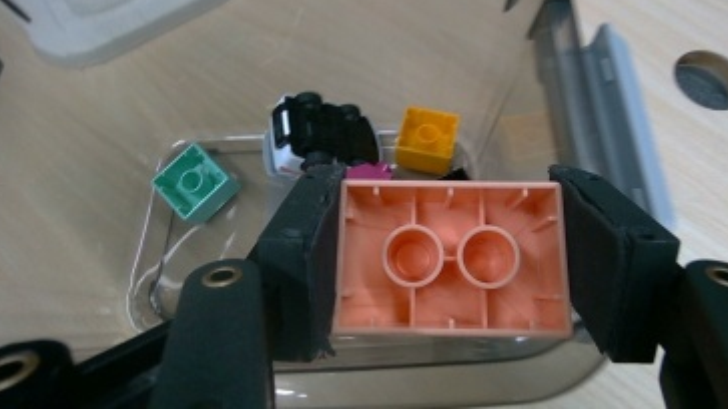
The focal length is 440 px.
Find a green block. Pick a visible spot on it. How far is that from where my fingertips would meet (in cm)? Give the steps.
Where the fingertips would meet: at (444, 193), depth ≈ 11.2 cm
Green block: at (193, 183), depth ≈ 24.5 cm
Forward = object depth − fingertip depth = 24.5 − 11.2 = 13.3 cm
Right of the fingertips ≈ -13.1 cm
Down from the fingertips ≈ 0.2 cm
Straight-line distance = √(forward² + right² + down²) = √(13.3² + (-13.1)² + 0.2²) = 18.7 cm
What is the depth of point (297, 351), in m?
0.073
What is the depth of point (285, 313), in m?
0.072
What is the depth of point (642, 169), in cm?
14.2
